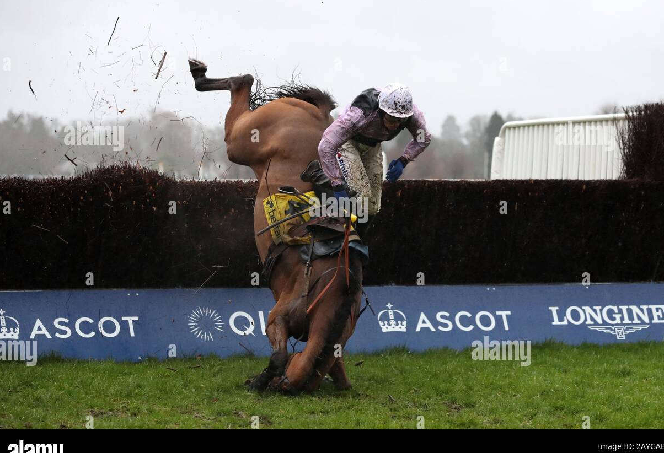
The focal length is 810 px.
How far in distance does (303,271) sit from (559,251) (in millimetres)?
4853

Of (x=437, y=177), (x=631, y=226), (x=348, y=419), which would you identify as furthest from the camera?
(x=437, y=177)

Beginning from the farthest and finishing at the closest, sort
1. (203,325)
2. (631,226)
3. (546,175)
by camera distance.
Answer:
(546,175) → (631,226) → (203,325)

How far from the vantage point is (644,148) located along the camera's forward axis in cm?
1115

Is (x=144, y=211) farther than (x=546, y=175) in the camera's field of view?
No

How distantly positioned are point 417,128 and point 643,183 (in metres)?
4.92

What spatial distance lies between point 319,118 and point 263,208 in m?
1.06

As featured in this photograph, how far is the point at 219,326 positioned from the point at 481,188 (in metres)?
3.80

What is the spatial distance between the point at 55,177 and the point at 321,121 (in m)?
3.55

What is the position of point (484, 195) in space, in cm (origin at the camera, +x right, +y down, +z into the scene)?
(194, -39, 1029)

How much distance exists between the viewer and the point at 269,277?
6985 millimetres

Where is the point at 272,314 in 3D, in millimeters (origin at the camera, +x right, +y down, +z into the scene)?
(-494, 734, 6760)

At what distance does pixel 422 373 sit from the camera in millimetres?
7801

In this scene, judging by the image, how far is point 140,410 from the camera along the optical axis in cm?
623

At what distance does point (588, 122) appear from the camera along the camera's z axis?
1348 cm

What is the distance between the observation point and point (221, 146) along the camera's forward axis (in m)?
10.2

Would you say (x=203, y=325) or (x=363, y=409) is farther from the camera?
(x=203, y=325)

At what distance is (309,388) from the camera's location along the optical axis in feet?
21.3

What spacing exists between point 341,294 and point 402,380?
146 cm

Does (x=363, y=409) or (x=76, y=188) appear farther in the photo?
(x=76, y=188)

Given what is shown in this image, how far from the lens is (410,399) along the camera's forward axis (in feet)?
22.1

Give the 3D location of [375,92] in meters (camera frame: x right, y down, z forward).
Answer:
(0.36, -1.12, 6.81)

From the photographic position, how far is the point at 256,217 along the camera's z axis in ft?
23.7
